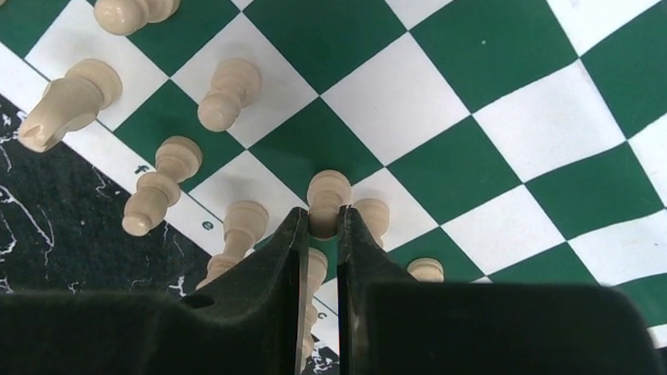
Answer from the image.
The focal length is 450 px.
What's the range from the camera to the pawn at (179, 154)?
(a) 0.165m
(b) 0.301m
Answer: (a) 0.165m
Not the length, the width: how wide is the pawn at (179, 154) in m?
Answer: 0.014m
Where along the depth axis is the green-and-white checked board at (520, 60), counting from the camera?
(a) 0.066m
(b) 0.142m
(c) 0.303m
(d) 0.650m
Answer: (b) 0.142m
